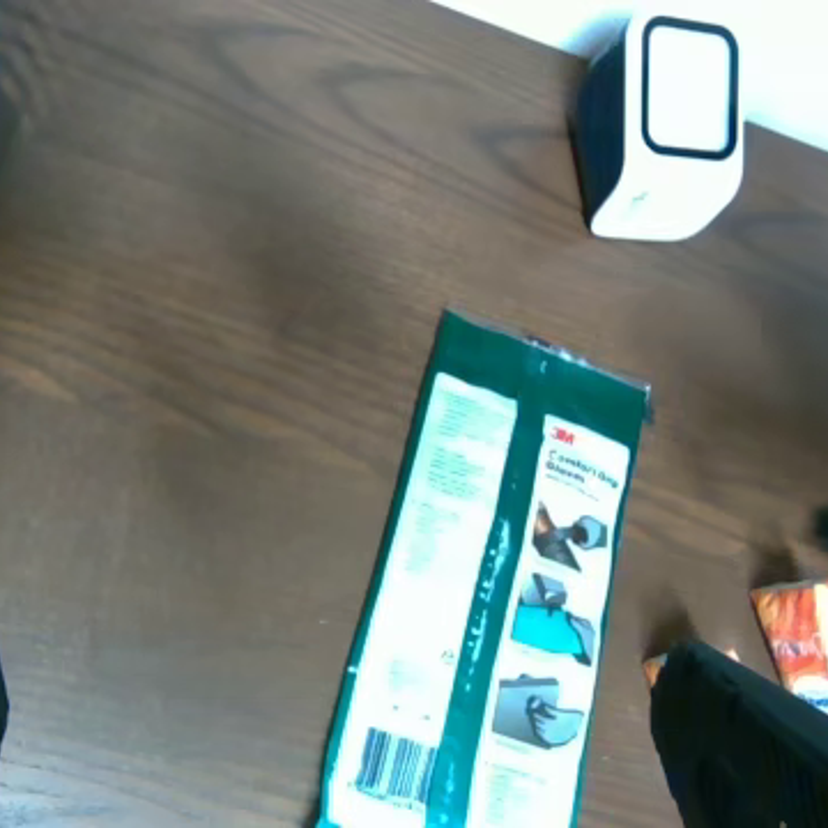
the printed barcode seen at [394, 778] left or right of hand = right
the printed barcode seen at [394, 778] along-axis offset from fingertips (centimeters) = 17.7
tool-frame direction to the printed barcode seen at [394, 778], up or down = down
